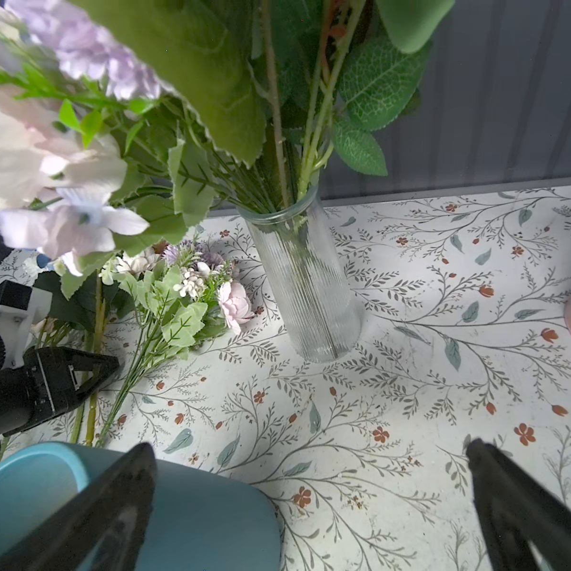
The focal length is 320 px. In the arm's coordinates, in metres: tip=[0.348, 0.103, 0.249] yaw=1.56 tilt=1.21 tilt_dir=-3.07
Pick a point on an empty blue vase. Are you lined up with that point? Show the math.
Empty blue vase: pixel (24, 505)
Spot straight below the gripper: (376, 548)
Gap right in the image: about -0.153 m
Gap up in the image: about 0.000 m
Image right, in the arm's axes = (cos(yaw), sin(yaw)) = (cos(1.56), sin(1.56)) = (0.011, 1.000)
Image up, in the arm's axes = (-sin(yaw), cos(yaw)) = (-1.000, 0.011)
Move = gap right * image right + gap up * image up = -0.153 * (0.011, 1.000) + 0.000 * (-1.000, 0.011) = (-0.002, -0.153) m
Target = tip + move = (0.348, 0.103) + (-0.002, -0.153) = (0.346, -0.050) m
Length of the move = sqrt((-0.002)^2 + (-0.153)^2) = 0.153 m
Lined up (within 0.02 m)? 0.153 >= 0.02, so no
